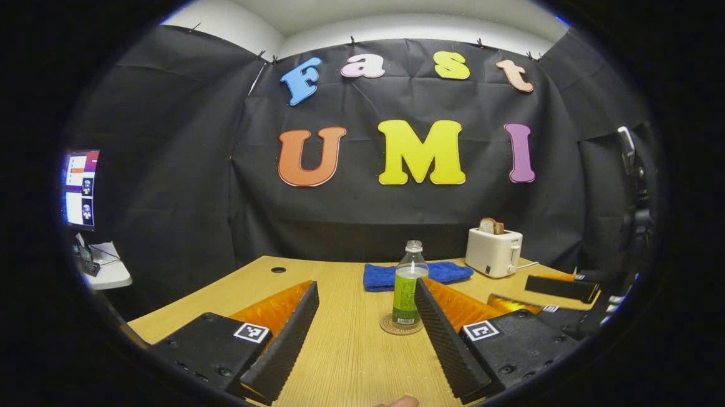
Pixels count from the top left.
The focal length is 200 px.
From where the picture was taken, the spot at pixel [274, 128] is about 74.7 centimetres away.
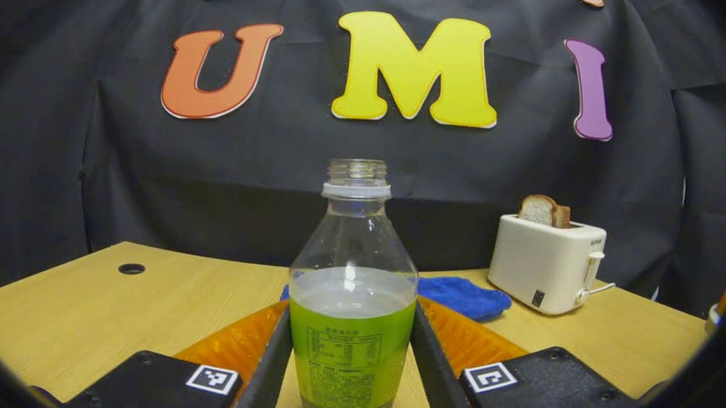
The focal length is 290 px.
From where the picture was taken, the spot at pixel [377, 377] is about 10.3 centimetres away.
